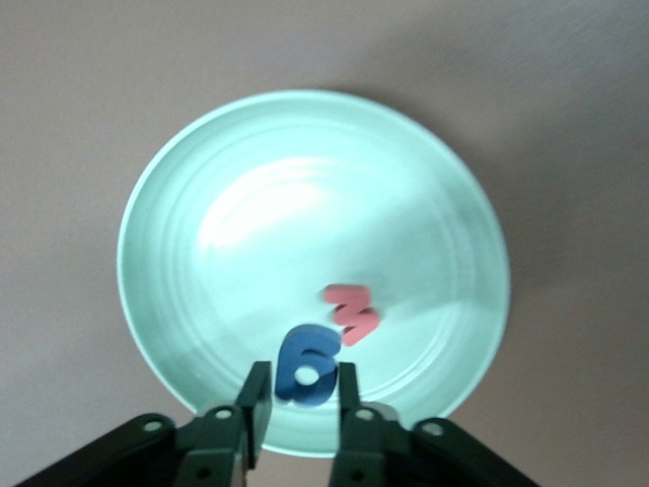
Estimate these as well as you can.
1. i need the depth for the blue g-like letter
(Unit: cm)
15.4 cm.
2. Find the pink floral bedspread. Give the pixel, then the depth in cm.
I can't tell, because I don't see any pink floral bedspread.
